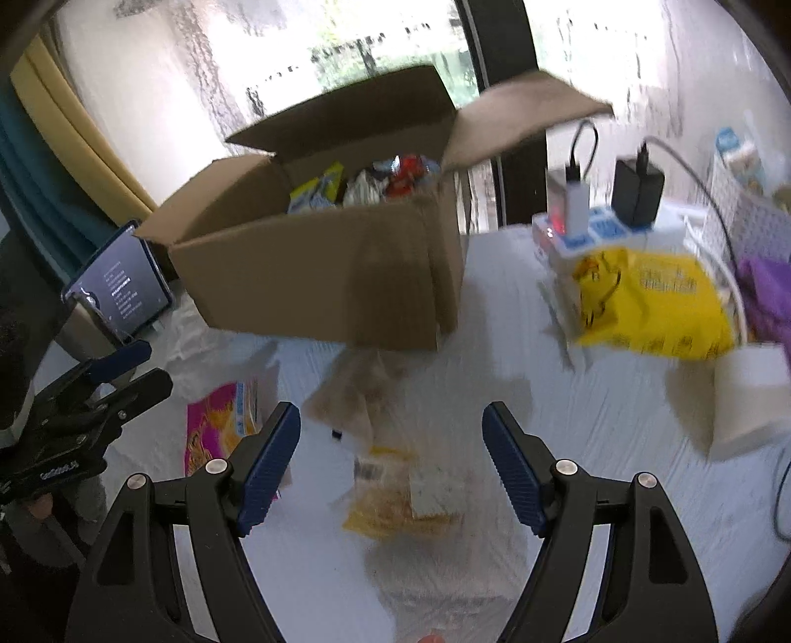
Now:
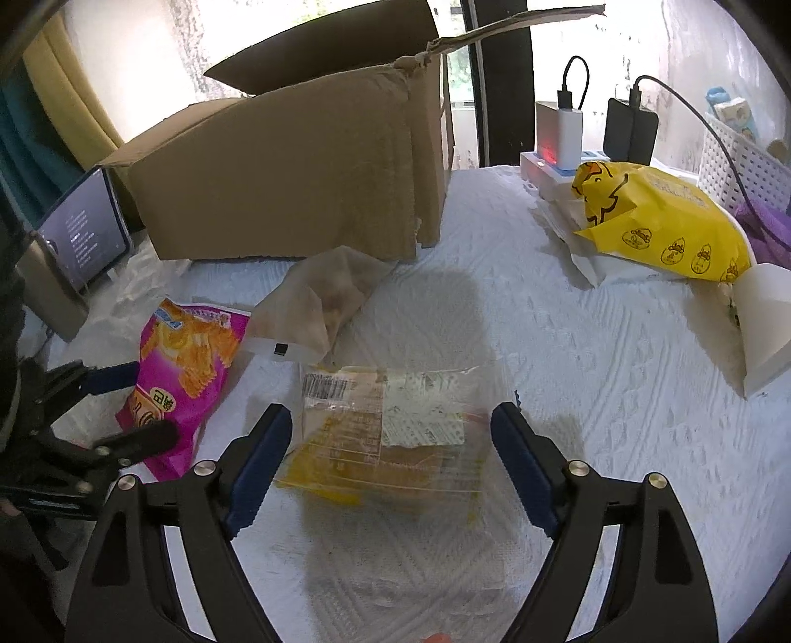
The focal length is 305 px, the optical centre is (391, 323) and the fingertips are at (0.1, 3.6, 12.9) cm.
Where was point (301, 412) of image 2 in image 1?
[355, 486]
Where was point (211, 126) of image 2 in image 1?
[250, 236]
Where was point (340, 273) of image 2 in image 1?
[376, 367]
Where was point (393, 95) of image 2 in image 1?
[412, 227]
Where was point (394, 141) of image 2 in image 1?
[415, 268]
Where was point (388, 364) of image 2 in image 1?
[415, 440]
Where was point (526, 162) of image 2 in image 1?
[537, 230]
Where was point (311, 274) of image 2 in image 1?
[354, 373]
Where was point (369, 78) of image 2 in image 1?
[391, 215]
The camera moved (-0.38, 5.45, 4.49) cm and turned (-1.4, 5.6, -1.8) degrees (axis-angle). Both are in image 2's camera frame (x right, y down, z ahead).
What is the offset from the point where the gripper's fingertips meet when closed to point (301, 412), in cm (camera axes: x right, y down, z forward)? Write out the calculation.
Match in image 1: (355, 486)
Lens distortion: too large to triangulate
Estimated depth ~ 11.1 cm
Right of the camera ~ -3.5 cm
Down from the camera ~ 3.4 cm
From the fingertips = (right, down, depth) - fingertips = (-3.5, 3.4, 11.1) - (0.1, 3.6, 12.9) = (-3.6, -0.2, -1.8) cm
Is that point where the fingertips would close? maybe
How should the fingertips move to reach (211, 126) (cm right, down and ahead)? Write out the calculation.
Match in image 1: (250, 236)
Lens distortion: too large to triangulate
Estimated depth ~ 14.0 cm
Right of the camera ~ -11.5 cm
Down from the camera ~ -12.6 cm
From the fingertips = (right, down, depth) - fingertips = (-11.5, -12.6, 14.0) - (0.1, 3.6, 12.9) = (-11.6, -16.2, 1.1) cm
Is that point where the fingertips would close? no
